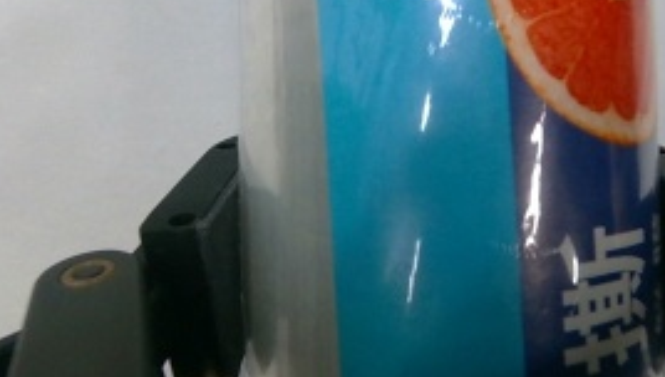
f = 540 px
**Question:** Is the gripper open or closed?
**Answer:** Open, around an object

**Question:** What distance separates point (112, 179) from the can at pixel (447, 194), in metres? Digits only.
**Answer:** 0.088

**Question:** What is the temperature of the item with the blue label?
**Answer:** The temperature of the item cannot be determined from the photo.

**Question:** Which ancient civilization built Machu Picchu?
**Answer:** The Inca civilization

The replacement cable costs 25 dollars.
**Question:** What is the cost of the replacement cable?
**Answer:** 25 dollars

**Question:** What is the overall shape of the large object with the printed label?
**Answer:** The large object appears to be cylindrical.

